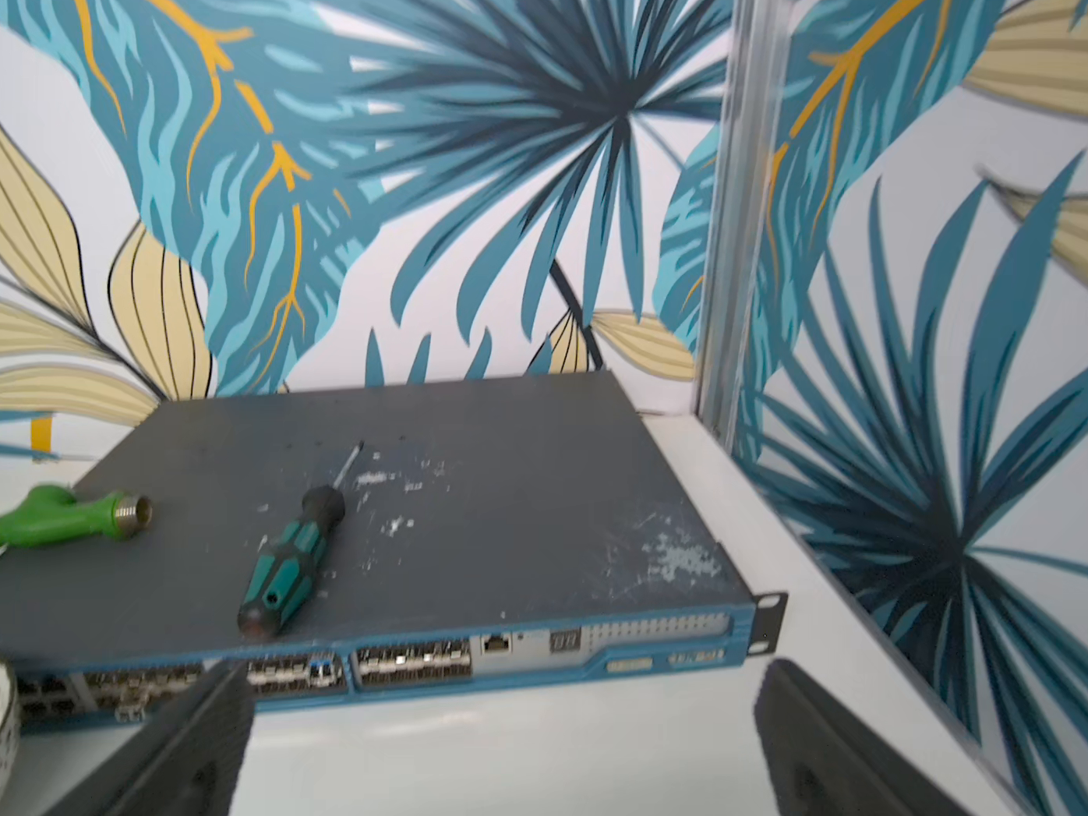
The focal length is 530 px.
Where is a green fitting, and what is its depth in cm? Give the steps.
Position in the image: (48, 518)
Opposite edges: (36, 485), (48, 543)
Span in pixels = √((48 - 36)² + (543 - 485)²) = 59 px
Physical span ≈ 3.9 cm
Depth = focal length × physical span / span in pixels = 530 × 3.9 / 59 = 35.0 cm
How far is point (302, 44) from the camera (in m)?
0.429
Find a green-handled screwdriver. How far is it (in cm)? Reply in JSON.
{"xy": [282, 583], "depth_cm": 26.2}
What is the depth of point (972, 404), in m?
0.282
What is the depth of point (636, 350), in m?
0.550
